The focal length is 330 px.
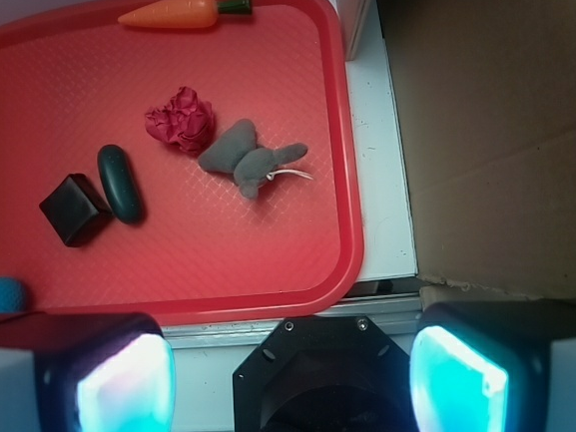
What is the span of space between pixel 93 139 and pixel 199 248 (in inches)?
5.83

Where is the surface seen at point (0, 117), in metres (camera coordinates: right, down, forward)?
(-0.294, -0.101, 0.305)

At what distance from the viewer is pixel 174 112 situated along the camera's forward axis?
0.902 ft

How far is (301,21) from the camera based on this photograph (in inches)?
12.32

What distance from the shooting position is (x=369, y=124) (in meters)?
0.306

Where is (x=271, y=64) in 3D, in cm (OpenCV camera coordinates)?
(-1.6, -14.5, 31.2)

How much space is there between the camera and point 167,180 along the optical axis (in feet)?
0.989

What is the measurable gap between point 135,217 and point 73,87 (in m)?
0.151

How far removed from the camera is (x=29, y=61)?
1.015 ft

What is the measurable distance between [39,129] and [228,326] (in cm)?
26.6

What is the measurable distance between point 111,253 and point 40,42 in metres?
0.236

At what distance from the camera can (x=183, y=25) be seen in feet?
0.994

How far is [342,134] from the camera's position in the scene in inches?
11.56

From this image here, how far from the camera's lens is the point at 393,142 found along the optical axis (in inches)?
12.03

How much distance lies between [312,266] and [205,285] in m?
0.099

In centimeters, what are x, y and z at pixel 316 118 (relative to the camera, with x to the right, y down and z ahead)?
(2.7, -9.1, 30.8)

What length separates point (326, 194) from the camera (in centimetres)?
30.4

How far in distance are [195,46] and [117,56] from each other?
0.079 meters
